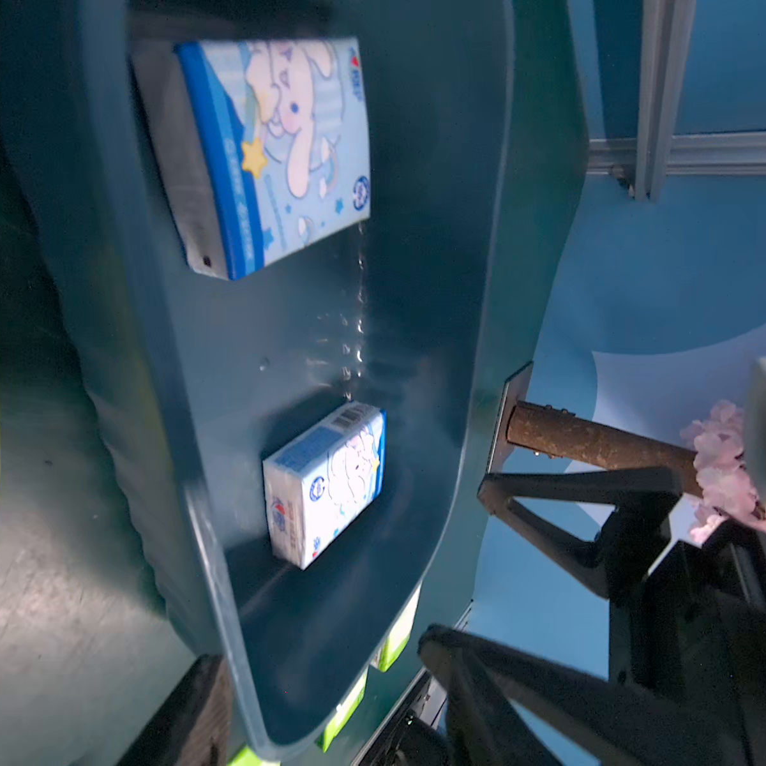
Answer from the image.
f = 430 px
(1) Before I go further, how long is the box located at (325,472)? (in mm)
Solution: 82 mm
